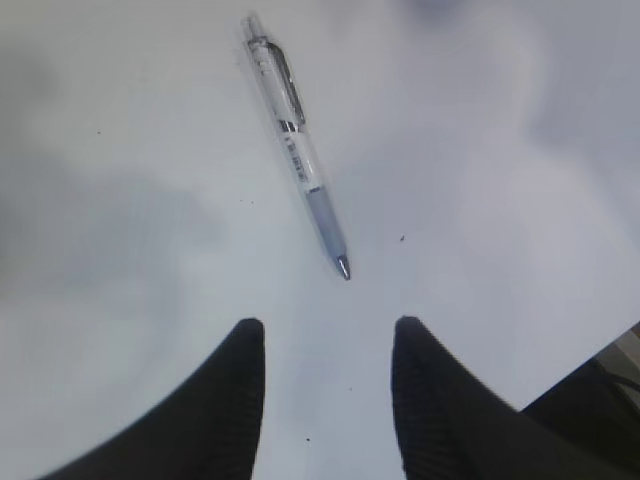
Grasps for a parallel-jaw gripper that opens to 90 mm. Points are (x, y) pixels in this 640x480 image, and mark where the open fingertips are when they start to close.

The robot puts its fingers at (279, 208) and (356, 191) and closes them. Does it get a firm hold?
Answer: Yes

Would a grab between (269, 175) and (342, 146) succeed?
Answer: Yes

